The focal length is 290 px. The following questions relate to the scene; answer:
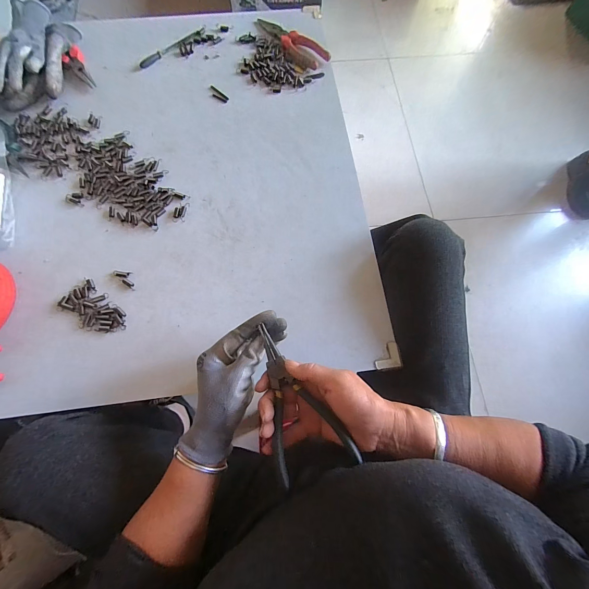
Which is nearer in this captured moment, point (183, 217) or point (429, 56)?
point (183, 217)

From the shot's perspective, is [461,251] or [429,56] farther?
[429,56]

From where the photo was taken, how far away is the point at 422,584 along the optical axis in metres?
0.156

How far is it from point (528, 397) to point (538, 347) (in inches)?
6.16

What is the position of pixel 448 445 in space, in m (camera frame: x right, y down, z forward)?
(0.150, 0.148, 0.283)

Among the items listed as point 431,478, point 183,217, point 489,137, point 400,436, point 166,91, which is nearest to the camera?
point 431,478

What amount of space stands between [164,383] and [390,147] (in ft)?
3.467

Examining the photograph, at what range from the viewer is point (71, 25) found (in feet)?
1.818

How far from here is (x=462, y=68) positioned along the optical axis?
1148mm

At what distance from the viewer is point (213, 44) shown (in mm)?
588

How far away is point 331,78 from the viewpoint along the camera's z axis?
57.0 cm

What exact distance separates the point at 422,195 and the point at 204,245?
833mm

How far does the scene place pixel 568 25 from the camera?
3.864 feet

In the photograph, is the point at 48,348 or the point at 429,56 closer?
the point at 48,348

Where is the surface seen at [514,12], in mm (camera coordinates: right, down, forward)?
(880, -1125, 1159)

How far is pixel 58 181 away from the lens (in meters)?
0.490

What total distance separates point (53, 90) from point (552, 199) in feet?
4.750

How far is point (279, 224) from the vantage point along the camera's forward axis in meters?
0.485

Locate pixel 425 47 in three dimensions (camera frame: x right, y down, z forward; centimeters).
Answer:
(52.8, -100.1, 117.4)

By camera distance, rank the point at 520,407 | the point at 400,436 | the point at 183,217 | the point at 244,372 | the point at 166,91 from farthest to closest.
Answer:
the point at 520,407
the point at 166,91
the point at 183,217
the point at 244,372
the point at 400,436

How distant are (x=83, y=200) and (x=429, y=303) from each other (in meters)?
0.571

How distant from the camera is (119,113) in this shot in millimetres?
534

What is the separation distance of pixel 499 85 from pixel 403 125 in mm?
413
